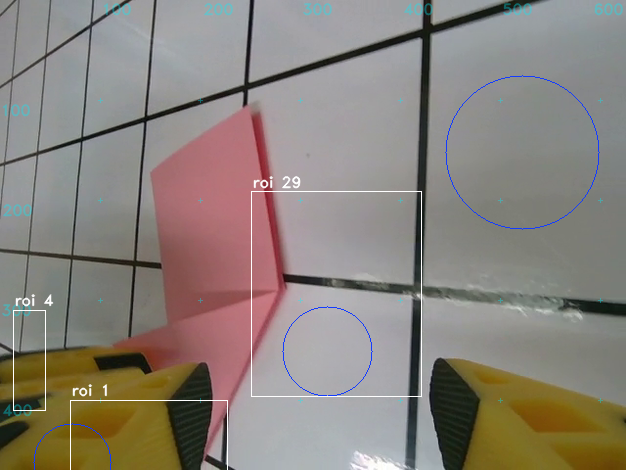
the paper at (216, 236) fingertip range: 13.7 centimeters
